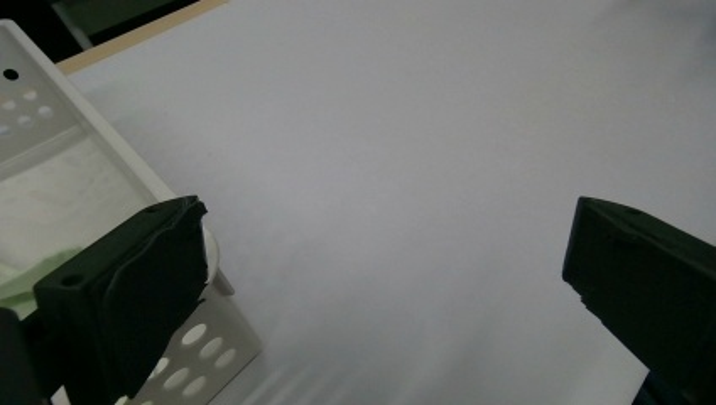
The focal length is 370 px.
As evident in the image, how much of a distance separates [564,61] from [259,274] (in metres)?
0.28

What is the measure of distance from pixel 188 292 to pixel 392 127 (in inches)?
7.81

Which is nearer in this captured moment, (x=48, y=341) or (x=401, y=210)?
(x=48, y=341)

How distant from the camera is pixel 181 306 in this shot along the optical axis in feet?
0.26

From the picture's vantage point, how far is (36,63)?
0.679ft

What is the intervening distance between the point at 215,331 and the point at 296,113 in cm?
18.3

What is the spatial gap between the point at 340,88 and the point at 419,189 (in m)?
0.12

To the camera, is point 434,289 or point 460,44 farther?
point 460,44

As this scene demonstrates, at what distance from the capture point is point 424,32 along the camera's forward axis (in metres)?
0.34

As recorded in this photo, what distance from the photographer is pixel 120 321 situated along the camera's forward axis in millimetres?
61

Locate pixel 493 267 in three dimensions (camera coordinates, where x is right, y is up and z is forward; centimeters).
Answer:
(6.8, -3.3, 18.0)

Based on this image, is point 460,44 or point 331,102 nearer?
point 331,102

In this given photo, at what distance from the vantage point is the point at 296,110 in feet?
0.92

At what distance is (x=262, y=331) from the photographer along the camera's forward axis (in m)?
0.17

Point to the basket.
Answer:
(110, 161)

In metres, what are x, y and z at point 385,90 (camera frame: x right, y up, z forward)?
(0.023, 0.087, 0.284)

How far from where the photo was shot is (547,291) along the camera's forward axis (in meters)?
0.17

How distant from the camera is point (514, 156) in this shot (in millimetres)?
227
